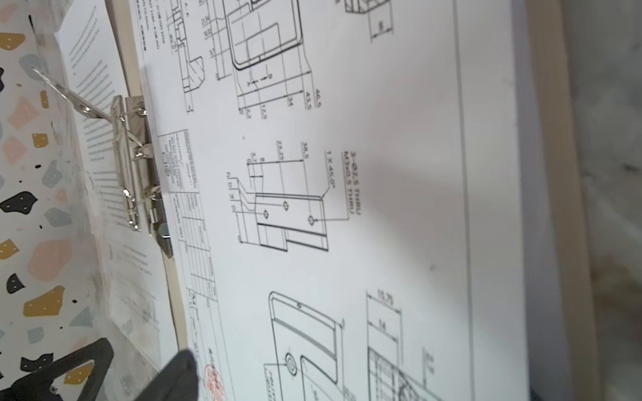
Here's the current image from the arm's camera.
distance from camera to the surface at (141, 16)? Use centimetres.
20.9 cm
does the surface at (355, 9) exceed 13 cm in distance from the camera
Nope
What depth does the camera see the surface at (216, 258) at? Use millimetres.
199 mm
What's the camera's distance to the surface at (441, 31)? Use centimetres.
8.3 cm
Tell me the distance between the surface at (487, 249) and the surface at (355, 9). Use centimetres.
6.8 cm
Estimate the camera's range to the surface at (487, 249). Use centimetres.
8.6 cm
